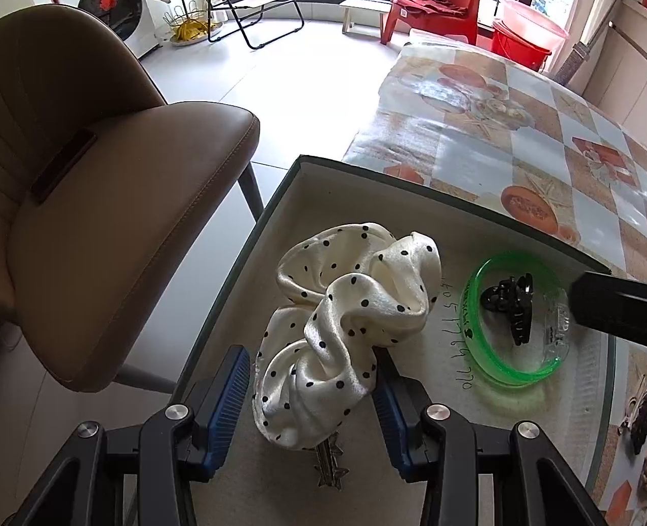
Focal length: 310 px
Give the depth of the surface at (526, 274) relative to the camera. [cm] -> The camera is 15.6 centimeters from the surface at (526, 274).
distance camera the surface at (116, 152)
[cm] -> Its depth is about 40.2 centimeters.
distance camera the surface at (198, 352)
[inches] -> I'd estimate 4.7 inches.
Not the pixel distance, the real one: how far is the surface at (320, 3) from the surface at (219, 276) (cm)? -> 183.6 centimeters
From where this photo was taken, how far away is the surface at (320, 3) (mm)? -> It's roughly 1473 millimeters from the lens.
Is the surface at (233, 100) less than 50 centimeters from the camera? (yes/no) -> no
